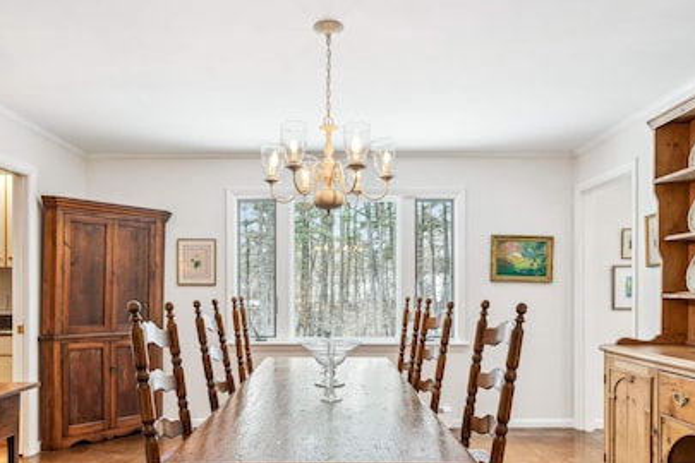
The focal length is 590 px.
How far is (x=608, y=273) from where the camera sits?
5157 mm

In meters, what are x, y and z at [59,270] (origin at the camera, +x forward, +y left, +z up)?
(4.37, 2.16, -0.29)

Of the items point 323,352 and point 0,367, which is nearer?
point 323,352

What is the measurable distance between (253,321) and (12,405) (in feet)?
8.05

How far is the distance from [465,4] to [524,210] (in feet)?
9.70

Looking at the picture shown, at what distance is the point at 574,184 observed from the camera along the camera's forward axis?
205 inches

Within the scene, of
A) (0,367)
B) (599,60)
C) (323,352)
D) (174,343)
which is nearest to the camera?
(174,343)

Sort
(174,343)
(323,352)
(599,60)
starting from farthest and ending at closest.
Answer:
(599,60) → (323,352) → (174,343)

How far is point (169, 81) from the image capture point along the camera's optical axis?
3.49m

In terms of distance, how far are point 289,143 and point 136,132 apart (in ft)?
7.59

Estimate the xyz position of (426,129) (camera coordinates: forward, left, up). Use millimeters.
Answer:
(4491, -591, 756)

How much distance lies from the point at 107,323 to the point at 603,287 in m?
4.20

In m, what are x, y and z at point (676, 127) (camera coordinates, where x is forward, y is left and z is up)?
(3.37, -1.85, 0.57)

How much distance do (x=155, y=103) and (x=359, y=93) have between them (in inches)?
52.6

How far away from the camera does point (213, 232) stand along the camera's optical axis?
5.21 meters

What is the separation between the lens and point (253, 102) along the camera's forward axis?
3840 millimetres

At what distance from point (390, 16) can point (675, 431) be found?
2.29 metres

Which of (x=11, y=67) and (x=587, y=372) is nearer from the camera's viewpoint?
(x=11, y=67)

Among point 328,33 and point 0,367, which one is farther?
point 0,367

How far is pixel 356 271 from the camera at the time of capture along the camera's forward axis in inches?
207

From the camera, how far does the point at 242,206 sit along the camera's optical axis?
5.35 meters

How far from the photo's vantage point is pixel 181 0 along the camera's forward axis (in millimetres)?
2534

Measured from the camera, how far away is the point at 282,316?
5.16 m
